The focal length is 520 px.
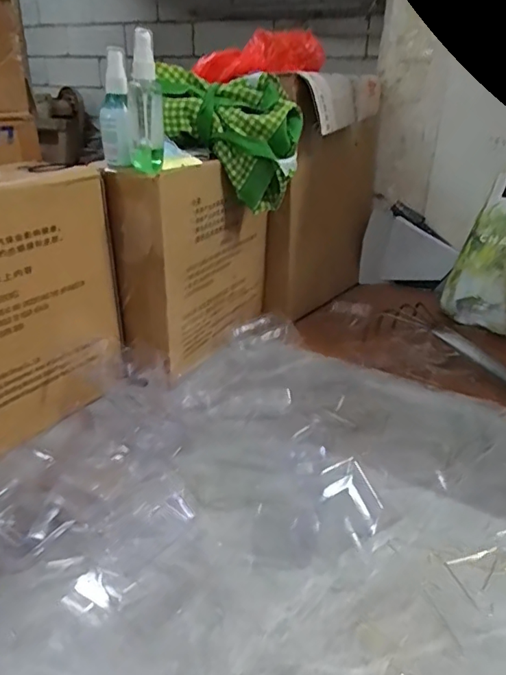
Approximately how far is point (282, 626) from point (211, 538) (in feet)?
0.331

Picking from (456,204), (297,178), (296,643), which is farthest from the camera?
(456,204)

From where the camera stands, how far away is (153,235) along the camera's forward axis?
0.595m

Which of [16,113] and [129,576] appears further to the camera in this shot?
[16,113]

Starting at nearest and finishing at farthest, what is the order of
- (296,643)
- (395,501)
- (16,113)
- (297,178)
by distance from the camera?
(296,643), (395,501), (16,113), (297,178)

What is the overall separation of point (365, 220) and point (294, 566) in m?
0.761

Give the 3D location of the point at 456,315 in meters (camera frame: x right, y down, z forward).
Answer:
(0.360, -0.039, 0.915)

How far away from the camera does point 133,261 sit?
63.0 centimetres

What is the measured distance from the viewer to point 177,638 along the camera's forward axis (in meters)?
0.380

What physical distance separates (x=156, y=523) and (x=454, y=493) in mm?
293

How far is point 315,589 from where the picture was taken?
42.3cm

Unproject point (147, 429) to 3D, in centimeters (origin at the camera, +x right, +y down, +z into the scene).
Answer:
(-11.8, 10.2, 57.8)

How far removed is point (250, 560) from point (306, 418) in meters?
0.209

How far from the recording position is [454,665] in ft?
1.207

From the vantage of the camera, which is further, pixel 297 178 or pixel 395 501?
pixel 297 178

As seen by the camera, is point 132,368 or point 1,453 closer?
point 1,453

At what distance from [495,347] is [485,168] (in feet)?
1.151

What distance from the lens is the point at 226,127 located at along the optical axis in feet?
2.185

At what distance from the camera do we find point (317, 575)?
43.5 cm

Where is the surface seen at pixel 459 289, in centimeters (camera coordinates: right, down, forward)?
(35.6, -8.3, 89.6)

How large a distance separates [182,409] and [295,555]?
0.736 feet

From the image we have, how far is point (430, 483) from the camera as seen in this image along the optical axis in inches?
20.89

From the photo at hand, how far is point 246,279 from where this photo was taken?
814 mm
